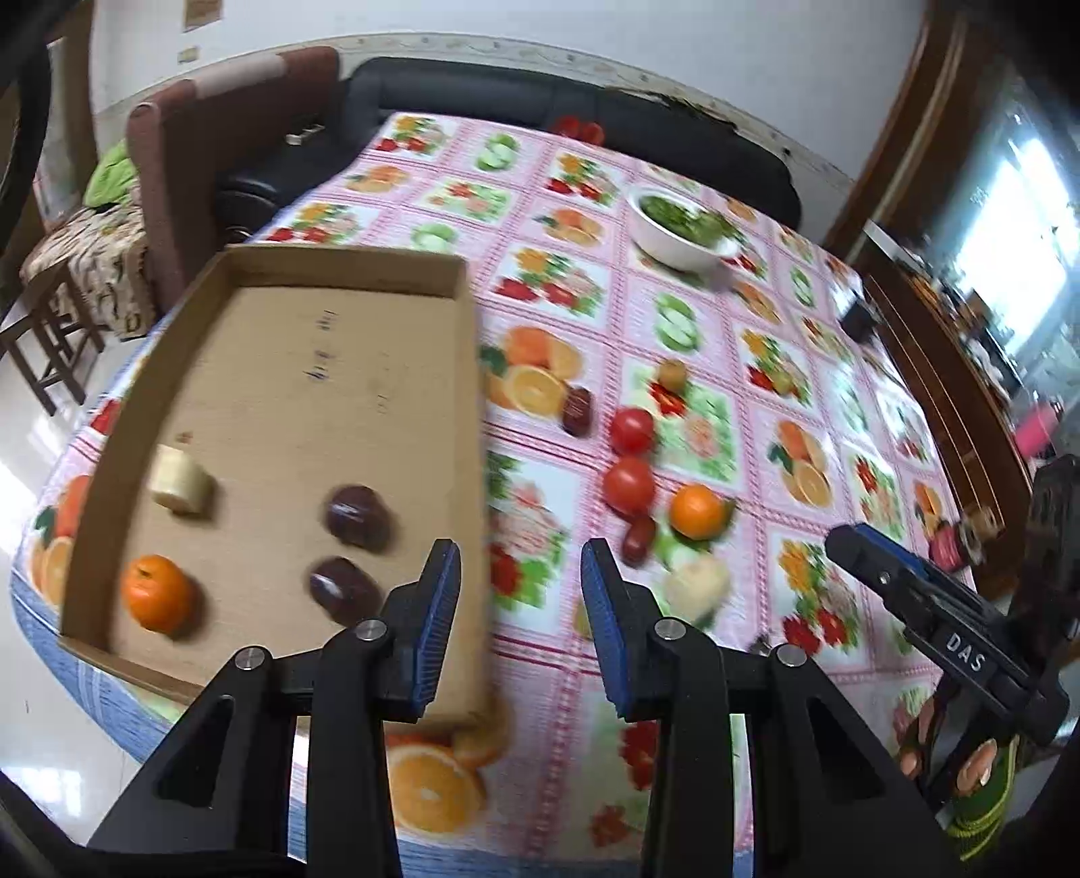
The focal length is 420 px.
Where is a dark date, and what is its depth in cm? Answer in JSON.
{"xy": [578, 412], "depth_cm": 25.5}
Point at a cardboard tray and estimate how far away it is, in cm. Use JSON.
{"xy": [325, 271], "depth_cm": 27.8}
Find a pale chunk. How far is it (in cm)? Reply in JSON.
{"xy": [699, 586], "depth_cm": 19.1}
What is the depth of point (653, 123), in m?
1.096
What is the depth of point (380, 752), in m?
0.051
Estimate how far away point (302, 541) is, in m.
0.180
